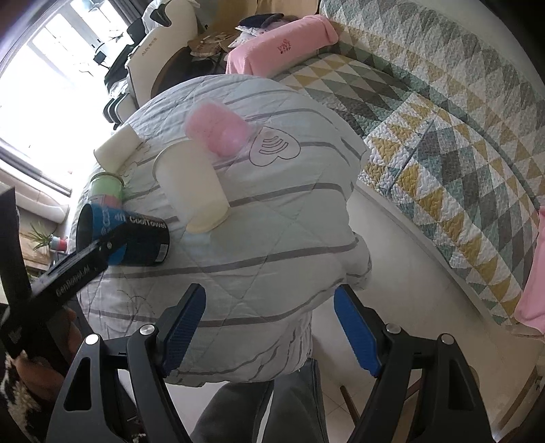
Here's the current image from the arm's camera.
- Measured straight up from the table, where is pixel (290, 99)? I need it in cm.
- Measured up from the table, pixel (290, 99) is at 0.0 cm.
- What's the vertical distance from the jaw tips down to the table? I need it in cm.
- To bring its tips level with the table, the hand must descend 7.2 cm.
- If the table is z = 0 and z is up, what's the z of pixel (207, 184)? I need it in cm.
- Pixel (207, 184) is 4.2 cm above the table.
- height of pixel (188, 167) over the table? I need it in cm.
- Relative to the table, the height of pixel (188, 167) is 5.4 cm.
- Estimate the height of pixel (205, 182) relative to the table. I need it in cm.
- Relative to the table, the height of pixel (205, 182) is 4.3 cm.
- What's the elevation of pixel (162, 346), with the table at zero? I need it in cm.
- Measured up from the table, pixel (162, 346) is at 13.9 cm.
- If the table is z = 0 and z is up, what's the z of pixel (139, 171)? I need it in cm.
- Pixel (139, 171) is 0.0 cm above the table.
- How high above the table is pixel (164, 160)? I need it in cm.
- Relative to the table, the height of pixel (164, 160) is 6.6 cm.
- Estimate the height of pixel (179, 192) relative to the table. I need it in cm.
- Measured up from the table, pixel (179, 192) is at 5.0 cm.
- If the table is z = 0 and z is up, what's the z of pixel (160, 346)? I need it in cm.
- Relative to the table, the height of pixel (160, 346) is 13.9 cm.
